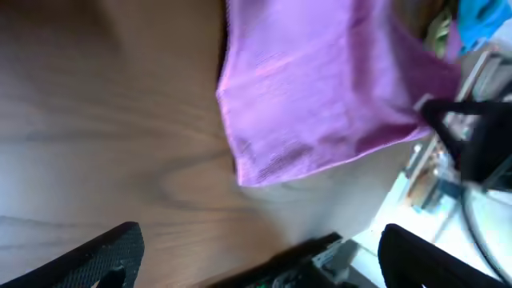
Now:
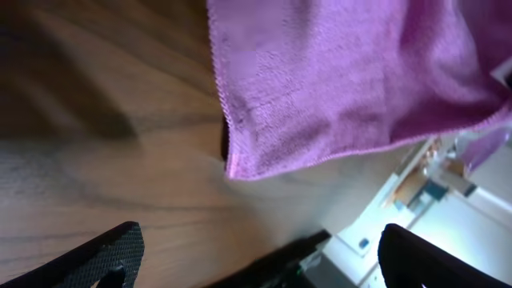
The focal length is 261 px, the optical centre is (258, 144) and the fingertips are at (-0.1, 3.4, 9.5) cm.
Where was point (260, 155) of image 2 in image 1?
[258, 170]
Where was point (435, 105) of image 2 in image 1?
[383, 126]
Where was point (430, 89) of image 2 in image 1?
[378, 116]
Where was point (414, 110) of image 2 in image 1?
[370, 131]
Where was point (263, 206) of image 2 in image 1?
[272, 208]
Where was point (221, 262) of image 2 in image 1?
[244, 254]
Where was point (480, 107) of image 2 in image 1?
[409, 126]
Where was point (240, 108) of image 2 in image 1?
[242, 144]
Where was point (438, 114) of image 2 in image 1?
[385, 131]
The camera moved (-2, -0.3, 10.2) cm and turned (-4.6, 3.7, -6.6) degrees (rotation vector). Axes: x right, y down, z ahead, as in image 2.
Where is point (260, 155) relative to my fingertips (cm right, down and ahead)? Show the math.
Same point in image 1: (258, 170)
Lens distortion: small, but there's too little parallax to triangulate reliably
Depth by eye: about 16.1 cm
Right of the camera = (x - centre x) * depth / focal length = (260 - 258) * 16.1 / 261 = 0.1 cm
Down from the camera = (y - centre y) * depth / focal length = (155 - 144) * 16.1 / 261 = 0.7 cm
From the fingertips = (right, down, depth) - fingertips = (0.1, 0.7, 16.1) - (-0.1, 3.4, 9.5) = (0.2, -2.7, 6.6) cm
Between the fingers? no
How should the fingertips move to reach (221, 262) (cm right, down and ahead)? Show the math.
Same point in image 1: (244, 254)
Lens distortion: small
With the camera's turn undone = (244, 254) rotated by (4.6, -3.7, 6.6) degrees = (217, 228)
Shift in y = 228 - 262 = -34 px
Pixels from centre = 228 - 144 = 84 px
Depth = (focal length * move down - pixels from centre * move ahead) / shift = (261 * (-0.3) - 84 * 10.2) / (-34) = (-78.3 - 856.8) / (-34) = -935.1 / (-34) = 27.5 cm
Right of the camera = (x - centre x) * depth / focal length = (221 - 258) * 27.5 / 261 = -3.9 cm
Down from the camera = (y - centre y) * depth / focal length = (262 - 144) * 27.5 / 261 = 12.4 cm
From the fingertips = (right, down, depth) - fingertips = (-3.9, 12.4, 27.5) - (-0.1, 3.4, 9.5) = (-3.8, 9.0, 18.0) cm
Between the fingers? no
